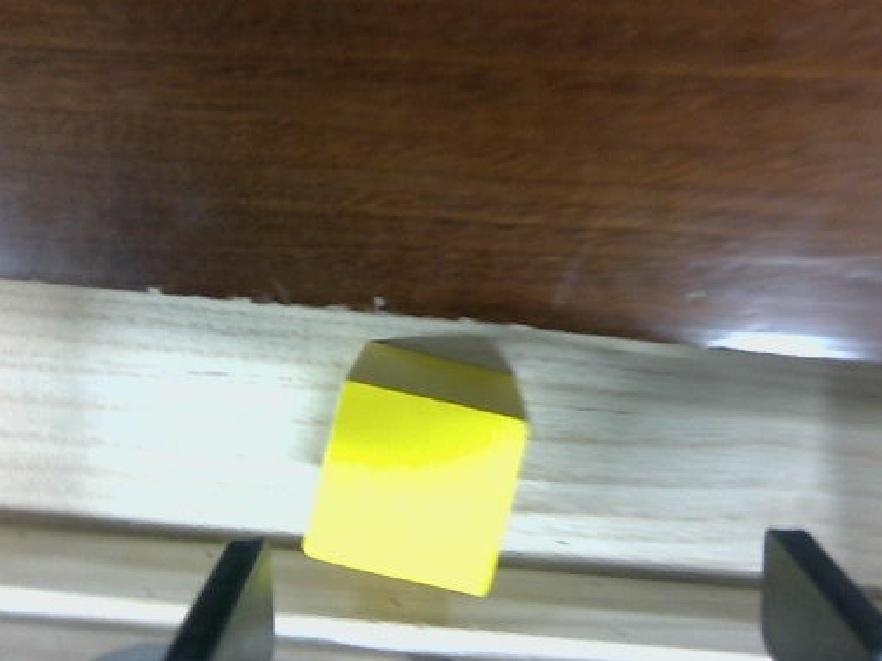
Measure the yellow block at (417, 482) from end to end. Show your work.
Actual size: about 6.1 cm
Opposite edges: (394, 576), (448, 360)
Size in pixels = sqrt((448 - 394)^2 + (576 - 360)^2) = 223 px
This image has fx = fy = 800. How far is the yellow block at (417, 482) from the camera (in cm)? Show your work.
Depth = focal length * actual size / size in pixels = 800 * 6.1 / 223 = 21.9 cm
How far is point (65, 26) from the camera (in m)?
0.160
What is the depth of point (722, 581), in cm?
25.6
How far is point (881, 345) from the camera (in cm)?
16.4
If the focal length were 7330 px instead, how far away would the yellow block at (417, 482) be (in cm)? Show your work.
Depth = focal length * actual size / size in pixels = 7330 * 6.1 / 223 = 200.5 cm
